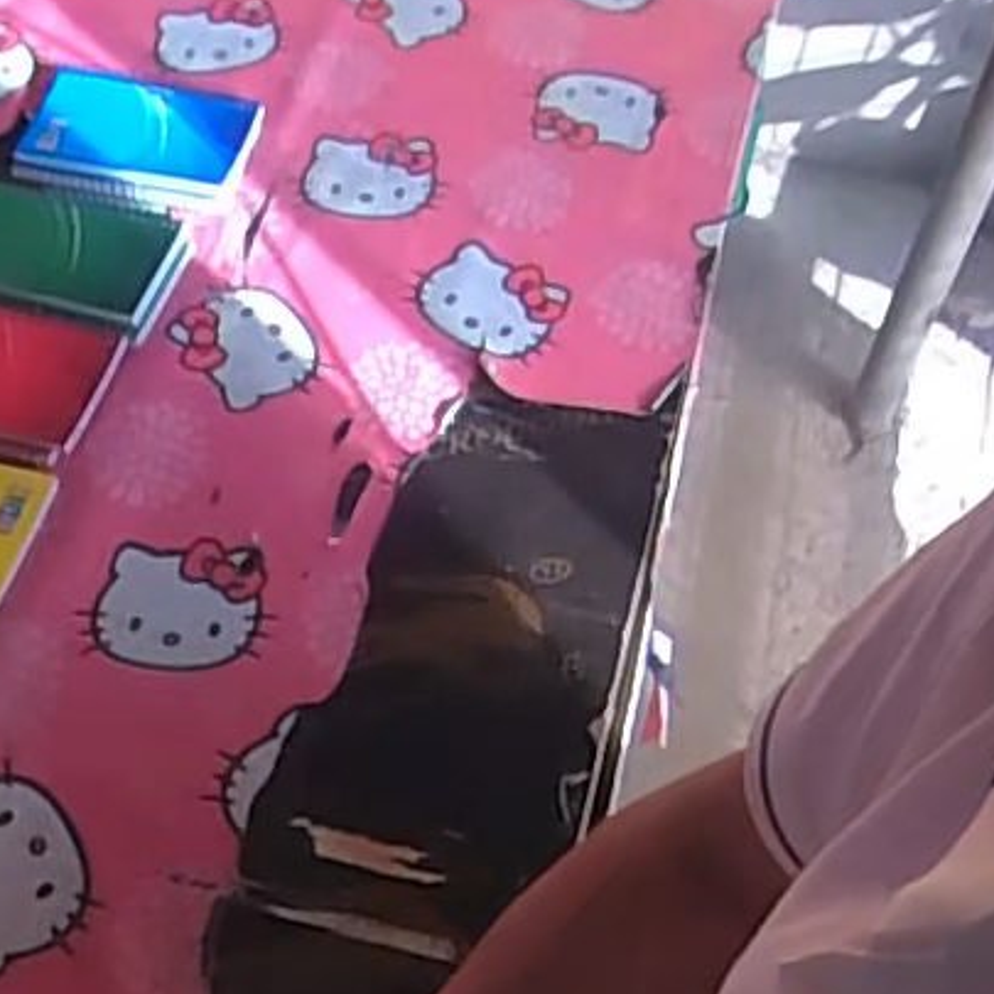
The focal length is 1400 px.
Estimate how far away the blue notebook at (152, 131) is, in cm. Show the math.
Edges: (30, 116), (247, 159)
Actual span: about 13.4 cm
Span in the image = sqrt((247 - 30)^2 + (159 - 116)^2) = 221 px
Depth = focal length * actual span / span in the image = 1400 * 13.4 / 221 = 84.9 cm
